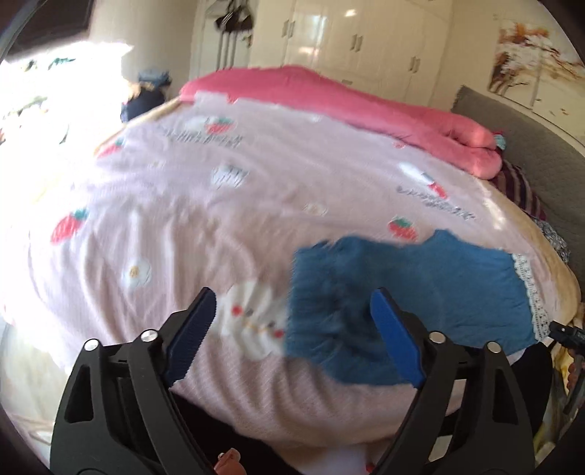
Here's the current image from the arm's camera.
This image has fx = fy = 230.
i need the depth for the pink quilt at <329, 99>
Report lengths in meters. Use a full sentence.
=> The distance from the camera to the pink quilt at <329, 99> comes out to 0.710 m.
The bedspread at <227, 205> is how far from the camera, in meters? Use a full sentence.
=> The camera is separated from the bedspread at <227, 205> by 0.301 m.
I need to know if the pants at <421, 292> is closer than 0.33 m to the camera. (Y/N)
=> Y.
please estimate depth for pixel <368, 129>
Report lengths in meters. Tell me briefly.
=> Pixel <368, 129> is at a depth of 0.716 m.
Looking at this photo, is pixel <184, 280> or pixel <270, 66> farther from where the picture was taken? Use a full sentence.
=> When pixel <184, 280> and pixel <270, 66> are compared by camera distance, the farther is pixel <270, 66>.
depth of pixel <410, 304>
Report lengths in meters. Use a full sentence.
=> The estimated depth of pixel <410, 304> from the camera is 0.212 m.
